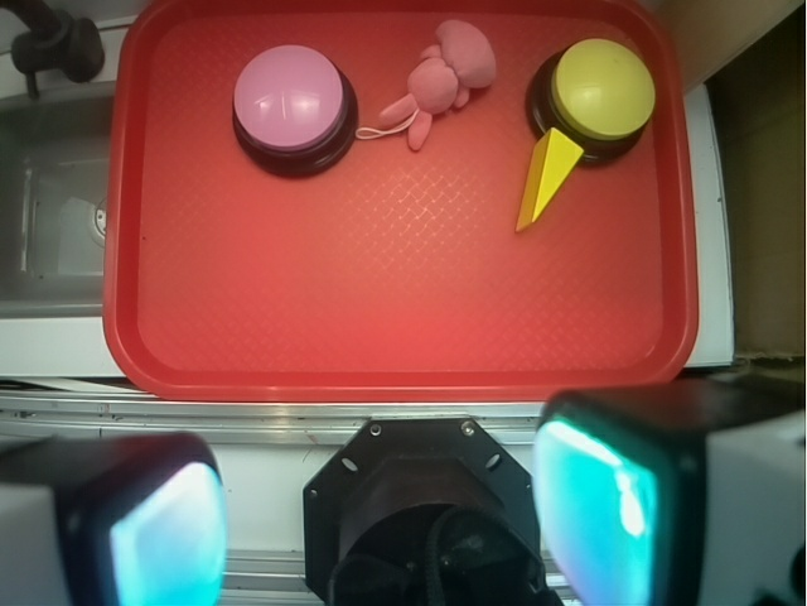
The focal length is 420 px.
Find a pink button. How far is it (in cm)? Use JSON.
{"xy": [291, 100], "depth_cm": 26.1}
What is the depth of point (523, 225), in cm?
28.2
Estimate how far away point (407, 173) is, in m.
0.295
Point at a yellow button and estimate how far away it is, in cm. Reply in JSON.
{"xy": [603, 87], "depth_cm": 26.1}
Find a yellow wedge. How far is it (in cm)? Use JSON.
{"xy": [546, 181], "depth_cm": 26.6}
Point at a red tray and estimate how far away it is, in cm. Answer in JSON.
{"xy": [380, 328], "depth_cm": 29.0}
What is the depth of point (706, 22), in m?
0.251
